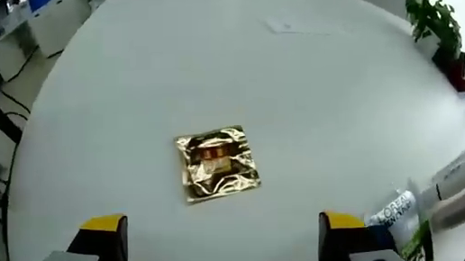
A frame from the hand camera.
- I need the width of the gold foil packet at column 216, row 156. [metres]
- 0.062 metres
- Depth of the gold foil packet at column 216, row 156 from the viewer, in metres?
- 0.169 metres
